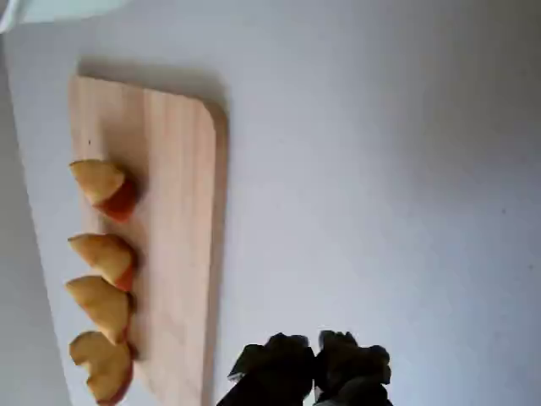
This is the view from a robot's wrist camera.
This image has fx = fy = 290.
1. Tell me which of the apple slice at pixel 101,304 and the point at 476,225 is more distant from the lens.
The apple slice at pixel 101,304
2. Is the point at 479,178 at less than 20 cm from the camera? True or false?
True
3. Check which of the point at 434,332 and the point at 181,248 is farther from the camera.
The point at 181,248
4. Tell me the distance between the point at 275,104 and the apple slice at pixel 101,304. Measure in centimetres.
19.0 cm
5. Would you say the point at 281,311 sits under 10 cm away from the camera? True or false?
False
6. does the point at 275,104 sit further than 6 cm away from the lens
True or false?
True
